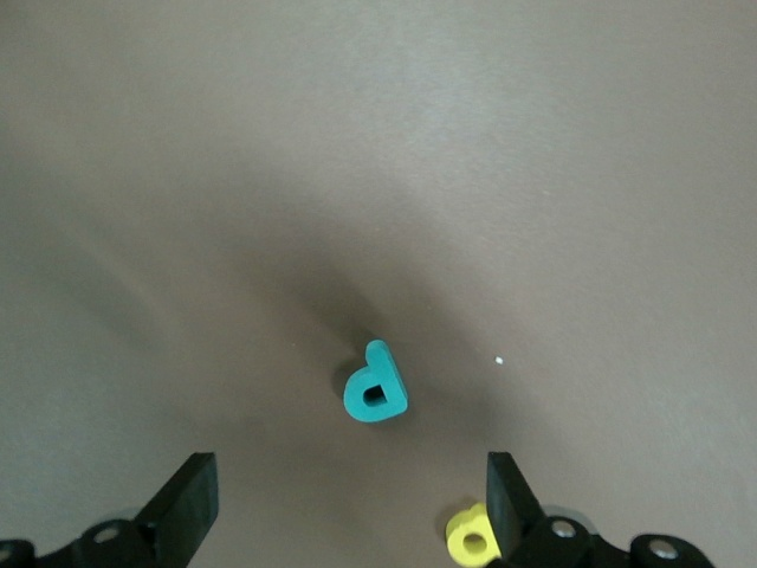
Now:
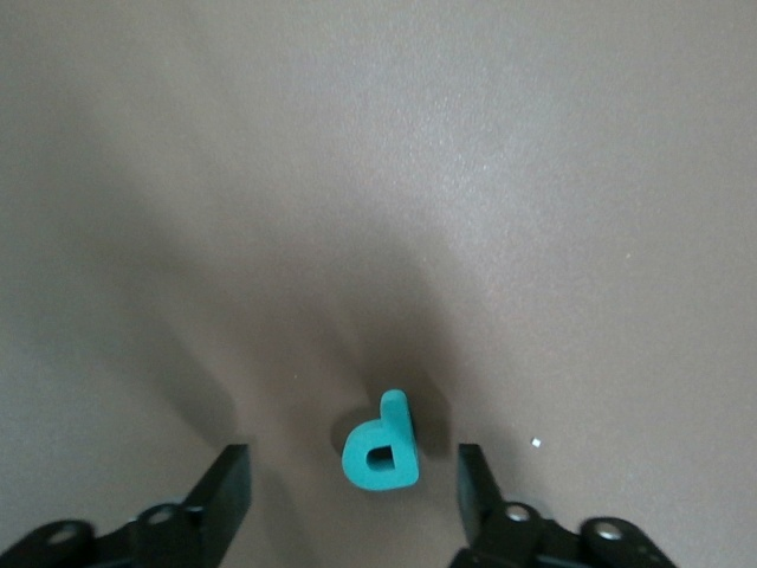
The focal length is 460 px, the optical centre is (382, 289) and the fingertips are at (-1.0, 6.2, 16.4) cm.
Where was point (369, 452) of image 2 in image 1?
[364, 393]
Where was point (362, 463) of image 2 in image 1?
[360, 402]
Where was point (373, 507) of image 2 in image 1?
[376, 434]
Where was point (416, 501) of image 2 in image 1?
[412, 424]
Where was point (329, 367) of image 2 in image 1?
[319, 331]
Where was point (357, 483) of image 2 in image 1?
[359, 418]
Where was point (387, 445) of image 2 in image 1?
[377, 385]
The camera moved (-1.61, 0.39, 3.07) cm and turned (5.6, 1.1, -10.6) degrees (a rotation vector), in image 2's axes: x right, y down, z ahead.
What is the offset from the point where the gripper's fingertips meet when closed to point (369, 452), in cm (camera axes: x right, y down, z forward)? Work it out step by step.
Same point in image 1: (364, 393)
Lens distortion: small
With the camera's turn undone = (364, 393) rotated by (-5.6, -1.1, 10.6) degrees = (331, 435)
Disparity in x = 331 - 369 = -38 px
Pixels from centre = 331 - 382 = -51 px
Depth = (focal length * move right - pixels from centre * move ahead) / disparity = (460 * (-1.61) - (-51) * 3.07) / (-38) = (-740.6 - (-156.57)) / (-38) = -584.03 / (-38) = 15.4 cm
Right of the camera = (x - centre x) * depth / focal length = (369 - 382) * 15.4 / 460 = -0.4 cm
Down from the camera = (y - centre y) * depth / focal length = (452 - 289) * 15.4 / 460 = 5.5 cm
Offset = (right, down, depth) - fingertips = (-0.4, 5.5, 15.4) - (-1.0, 6.2, 16.4) = (0.6, -0.7, -1.0) cm
Between the fingers? yes
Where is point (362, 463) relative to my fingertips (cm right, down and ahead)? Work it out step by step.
Same point in image 1: (360, 402)
Lens distortion: small
With the camera's turn undone = (360, 402) rotated by (-5.6, -1.1, 10.6) degrees = (325, 444)
Disparity in x = 325 - 362 = -37 px
Pixels from centre = 325 - 382 = -57 px
Depth = (focal length * move right - pixels from centre * move ahead) / disparity = (460 * (-1.61) - (-57) * 3.07) / (-37) = (-740.6 - (-174.99)) / (-37) = -565.61 / (-37) = 15.3 cm
Right of the camera = (x - centre x) * depth / focal length = (362 - 382) * 15.3 / 460 = -0.7 cm
Down from the camera = (y - centre y) * depth / focal length = (463 - 289) * 15.3 / 460 = 5.8 cm
Offset = (right, down, depth) - fingertips = (-0.7, 5.8, 15.3) - (-1.0, 6.2, 16.4) = (0.3, -0.4, -1.1) cm
Between the fingers? yes
